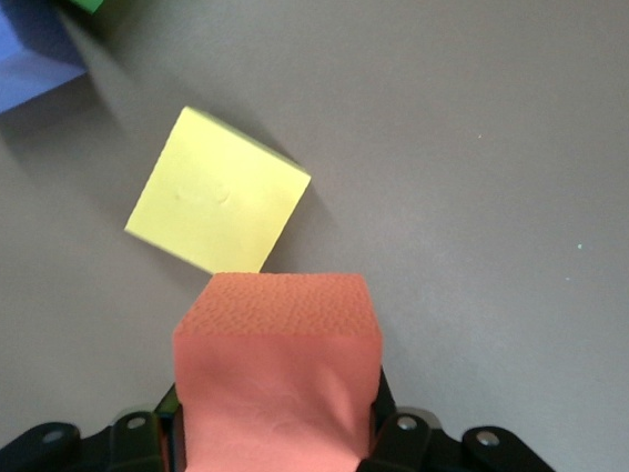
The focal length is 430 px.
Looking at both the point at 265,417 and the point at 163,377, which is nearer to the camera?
the point at 265,417

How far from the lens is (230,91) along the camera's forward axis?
9.31 inches

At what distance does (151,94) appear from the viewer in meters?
0.234

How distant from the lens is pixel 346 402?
124 millimetres

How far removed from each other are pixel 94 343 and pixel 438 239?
22.1 cm

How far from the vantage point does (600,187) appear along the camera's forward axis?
26.4cm

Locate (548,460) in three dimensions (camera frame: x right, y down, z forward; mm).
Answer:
(168, 161, 307)

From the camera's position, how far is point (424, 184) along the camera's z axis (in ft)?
0.840

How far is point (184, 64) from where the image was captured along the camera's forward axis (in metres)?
0.232

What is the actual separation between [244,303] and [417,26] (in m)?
0.186

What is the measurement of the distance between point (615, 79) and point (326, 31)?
171 millimetres

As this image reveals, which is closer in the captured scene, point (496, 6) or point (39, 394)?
point (496, 6)

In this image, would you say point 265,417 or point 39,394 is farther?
point 39,394

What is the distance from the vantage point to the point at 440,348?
0.921 ft

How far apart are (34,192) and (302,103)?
0.159m

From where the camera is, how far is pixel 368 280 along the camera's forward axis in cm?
26.7

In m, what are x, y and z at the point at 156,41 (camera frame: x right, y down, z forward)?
(-0.084, -0.104, 0.228)
